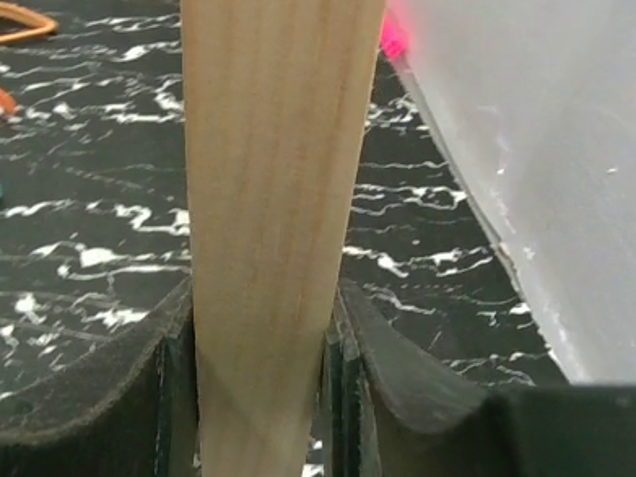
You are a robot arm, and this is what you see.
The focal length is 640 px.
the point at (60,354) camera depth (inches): 12.7
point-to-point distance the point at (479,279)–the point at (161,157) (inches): 9.1
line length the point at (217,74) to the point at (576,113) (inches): 13.6
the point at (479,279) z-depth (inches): 15.9
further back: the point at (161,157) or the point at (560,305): point at (161,157)
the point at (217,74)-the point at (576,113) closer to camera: point at (217,74)
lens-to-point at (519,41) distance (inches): 17.4
